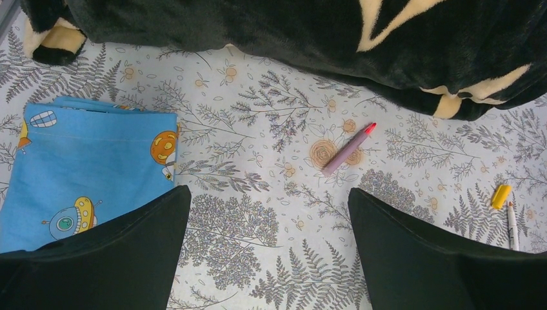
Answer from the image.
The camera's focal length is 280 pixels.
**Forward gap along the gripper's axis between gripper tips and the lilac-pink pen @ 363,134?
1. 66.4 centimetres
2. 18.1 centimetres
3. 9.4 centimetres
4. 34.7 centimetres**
2

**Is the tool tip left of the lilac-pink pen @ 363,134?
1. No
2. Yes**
2

